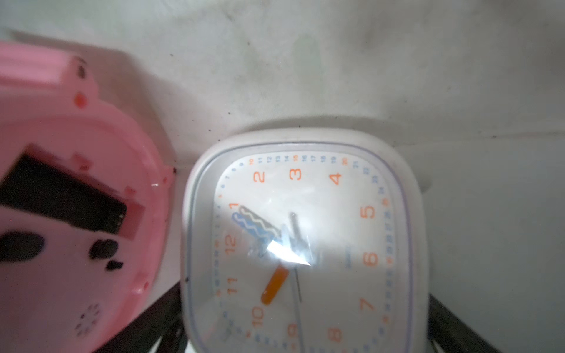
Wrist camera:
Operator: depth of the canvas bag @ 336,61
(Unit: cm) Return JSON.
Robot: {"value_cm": 6.8}
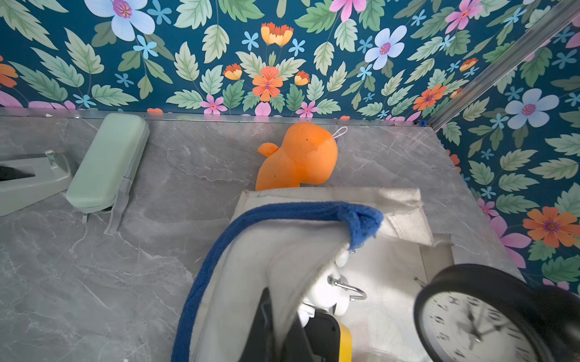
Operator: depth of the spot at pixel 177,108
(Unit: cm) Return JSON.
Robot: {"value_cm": 46.7}
